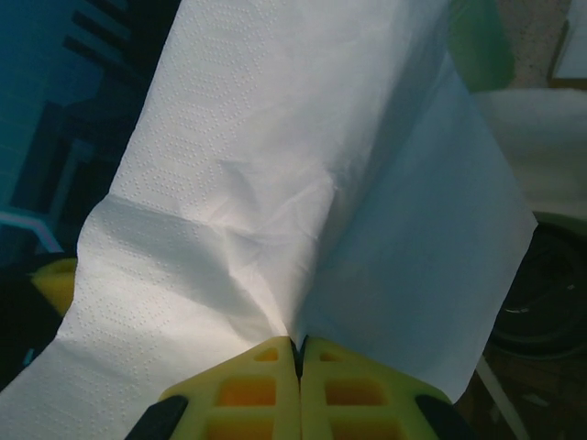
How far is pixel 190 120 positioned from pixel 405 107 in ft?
0.218

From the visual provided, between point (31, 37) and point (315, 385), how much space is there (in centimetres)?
68.4

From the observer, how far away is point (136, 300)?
106 mm

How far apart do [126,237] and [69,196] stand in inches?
23.14

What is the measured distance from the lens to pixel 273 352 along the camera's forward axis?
3.19 inches

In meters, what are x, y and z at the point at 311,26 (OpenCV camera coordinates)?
(0.005, -0.058, 0.105)

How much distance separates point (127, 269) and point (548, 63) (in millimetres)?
450

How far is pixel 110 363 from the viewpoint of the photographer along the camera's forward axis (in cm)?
10.3

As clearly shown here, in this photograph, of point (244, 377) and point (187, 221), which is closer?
point (244, 377)

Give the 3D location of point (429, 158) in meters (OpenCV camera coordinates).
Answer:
(0.045, -0.022, 0.119)

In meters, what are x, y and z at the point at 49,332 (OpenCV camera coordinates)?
(-0.123, 0.055, 0.178)

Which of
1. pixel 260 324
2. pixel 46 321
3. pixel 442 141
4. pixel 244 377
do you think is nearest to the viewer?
pixel 244 377

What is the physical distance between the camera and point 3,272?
0.170 metres

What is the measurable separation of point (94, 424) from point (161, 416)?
61 millimetres

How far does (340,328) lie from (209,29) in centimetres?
10.1

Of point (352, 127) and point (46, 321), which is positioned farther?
point (46, 321)

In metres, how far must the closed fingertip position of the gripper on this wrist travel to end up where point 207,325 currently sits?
0.027

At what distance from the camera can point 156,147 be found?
114mm

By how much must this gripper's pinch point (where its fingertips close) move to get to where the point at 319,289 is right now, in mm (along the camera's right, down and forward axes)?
(5, -17, 4)

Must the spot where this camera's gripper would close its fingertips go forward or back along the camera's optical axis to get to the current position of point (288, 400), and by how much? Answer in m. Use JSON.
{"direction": "back", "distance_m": 0.031}

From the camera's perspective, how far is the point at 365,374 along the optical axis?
71 mm

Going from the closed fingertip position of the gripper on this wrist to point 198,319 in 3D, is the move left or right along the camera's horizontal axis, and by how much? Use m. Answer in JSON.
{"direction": "left", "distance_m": 0.028}

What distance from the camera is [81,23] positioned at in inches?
22.52

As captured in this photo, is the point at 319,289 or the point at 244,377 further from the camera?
the point at 319,289

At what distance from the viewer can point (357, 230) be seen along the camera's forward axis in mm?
104

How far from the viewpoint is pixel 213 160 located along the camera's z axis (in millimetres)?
110

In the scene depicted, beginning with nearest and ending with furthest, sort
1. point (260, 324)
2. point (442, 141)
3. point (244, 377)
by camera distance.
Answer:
point (244, 377) < point (260, 324) < point (442, 141)
